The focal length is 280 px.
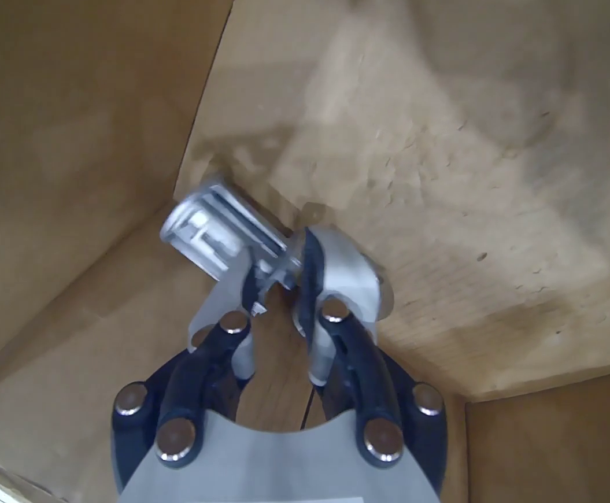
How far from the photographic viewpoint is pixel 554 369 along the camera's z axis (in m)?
0.181

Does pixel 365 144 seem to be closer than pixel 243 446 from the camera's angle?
No

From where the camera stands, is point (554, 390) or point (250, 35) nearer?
point (250, 35)

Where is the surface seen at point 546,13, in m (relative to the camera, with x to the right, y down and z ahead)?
(0.074, -0.072, 0.075)

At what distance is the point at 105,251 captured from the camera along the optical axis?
14.3cm

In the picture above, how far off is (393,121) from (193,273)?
5.37 inches

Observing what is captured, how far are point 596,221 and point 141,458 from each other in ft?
0.580

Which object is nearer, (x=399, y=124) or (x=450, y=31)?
(x=450, y=31)

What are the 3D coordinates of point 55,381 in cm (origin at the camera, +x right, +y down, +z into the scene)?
(-10.5, 5.5, 11.2)

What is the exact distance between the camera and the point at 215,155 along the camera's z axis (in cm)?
14.7

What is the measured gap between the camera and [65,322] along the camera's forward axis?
12.3 cm

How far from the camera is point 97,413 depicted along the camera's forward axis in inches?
4.58

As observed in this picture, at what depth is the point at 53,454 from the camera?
0.336 ft

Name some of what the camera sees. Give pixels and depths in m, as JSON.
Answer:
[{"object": "box", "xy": [45, 75], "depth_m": 0.056}]

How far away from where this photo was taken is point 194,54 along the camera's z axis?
4.00 inches

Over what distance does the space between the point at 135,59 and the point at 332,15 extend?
0.224 ft

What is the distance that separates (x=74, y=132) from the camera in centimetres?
7.5

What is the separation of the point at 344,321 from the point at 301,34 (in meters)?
0.105
